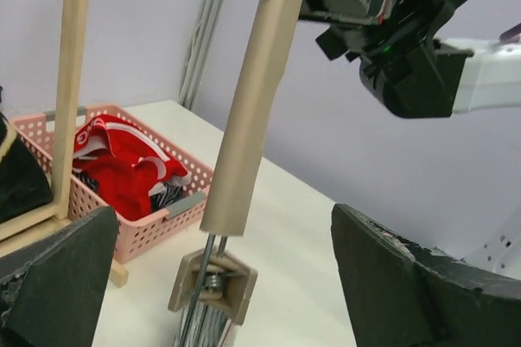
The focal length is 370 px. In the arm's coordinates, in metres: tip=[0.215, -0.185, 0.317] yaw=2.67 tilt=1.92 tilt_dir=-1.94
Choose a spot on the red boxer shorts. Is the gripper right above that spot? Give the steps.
Red boxer shorts: at (125, 166)
Spot straight below the gripper: below the picture
Offset right in the picture: about -0.090 m
Offset up in the picture: about 0.349 m
Picture right, in the arm's axes = (cos(yaw), sin(yaw)) = (cos(2.67), sin(2.67)) = (-0.891, 0.454)
Picture up, in the arm's axes = (-sin(yaw), cos(yaw)) = (-0.454, -0.891)
Move = offset right * picture right + offset up * picture up = -0.090 * (-0.891, 0.454) + 0.349 * (-0.454, -0.891) = (-0.078, -0.352) m
New position = tip + move = (0.215, -0.185) + (-0.078, -0.352) = (0.137, -0.537) m
Distance to move = sqrt((-0.078)^2 + (-0.352)^2) = 0.361 m
Lined up (within 0.02 m)? 0.361 >= 0.02, so no
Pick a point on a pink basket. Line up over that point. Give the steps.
Pink basket: at (154, 226)
Spot straight below the gripper: below the picture
Offset right in the picture: about -0.030 m
Offset up in the picture: about 0.283 m
Picture right, in the arm's axes = (cos(yaw), sin(yaw)) = (cos(2.67), sin(2.67)) = (-0.891, 0.454)
Picture up, in the arm's axes = (-sin(yaw), cos(yaw)) = (-0.454, -0.891)
Move = offset right * picture right + offset up * picture up = -0.030 * (-0.891, 0.454) + 0.283 * (-0.454, -0.891) = (-0.102, -0.266) m
New position = tip + move = (0.215, -0.185) + (-0.102, -0.266) = (0.113, -0.451) m
Distance to move = sqrt((-0.102)^2 + (-0.266)^2) = 0.285 m
Lined up to begin with (within 0.02 m)? 0.285 >= 0.02, so no
